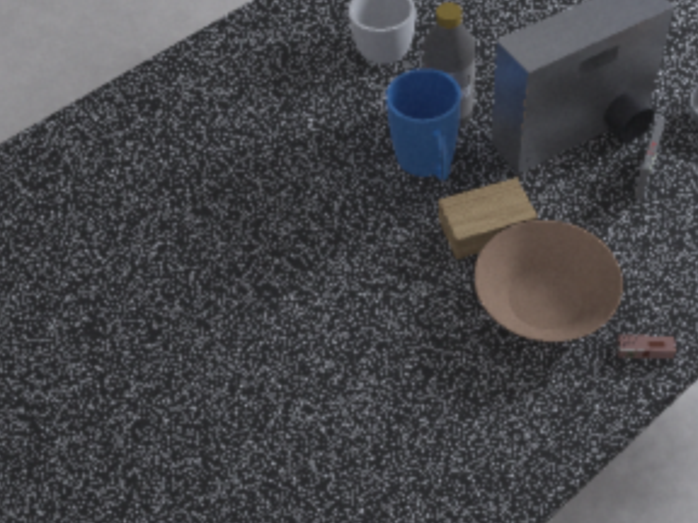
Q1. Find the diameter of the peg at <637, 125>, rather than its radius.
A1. Roughly 2.0 inches

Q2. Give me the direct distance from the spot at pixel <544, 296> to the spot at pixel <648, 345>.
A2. Roughly 4.9 inches

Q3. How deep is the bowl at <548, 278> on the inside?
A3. Roughly 1.6 inches

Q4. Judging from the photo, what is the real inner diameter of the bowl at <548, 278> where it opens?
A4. Roughly 6.1 inches

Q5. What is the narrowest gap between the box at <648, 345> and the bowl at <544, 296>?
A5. Roughly 1.0 inches

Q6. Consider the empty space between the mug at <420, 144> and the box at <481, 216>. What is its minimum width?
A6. Roughly 1.0 inches

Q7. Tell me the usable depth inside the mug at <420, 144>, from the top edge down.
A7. Roughly 4.0 inches

